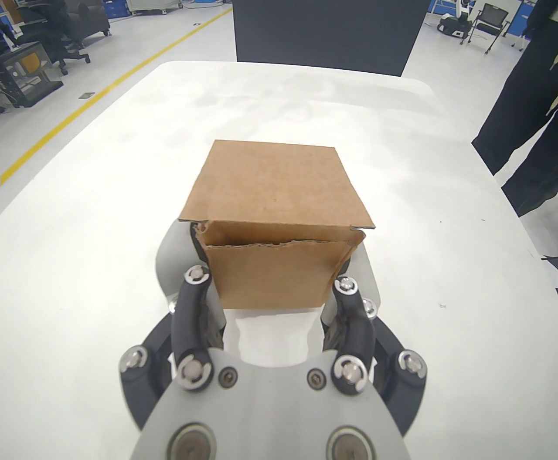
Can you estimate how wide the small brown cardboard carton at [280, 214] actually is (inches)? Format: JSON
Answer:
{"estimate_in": 2.8}
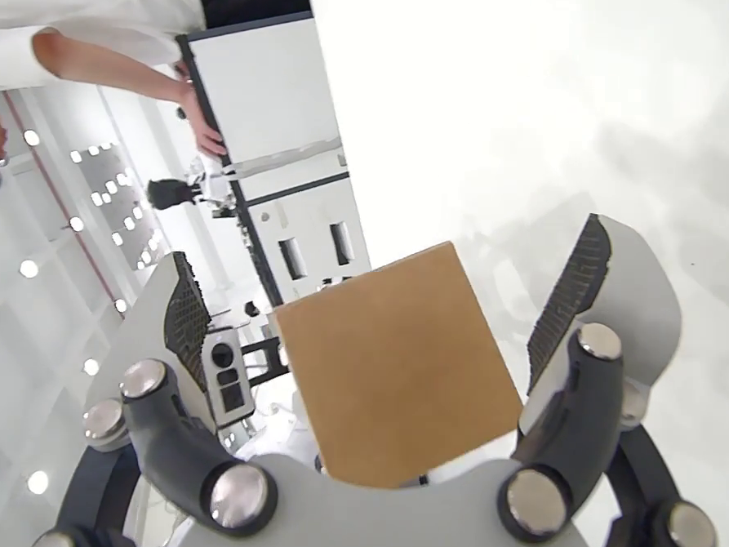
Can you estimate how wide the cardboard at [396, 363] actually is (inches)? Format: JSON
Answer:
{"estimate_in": 3.2}
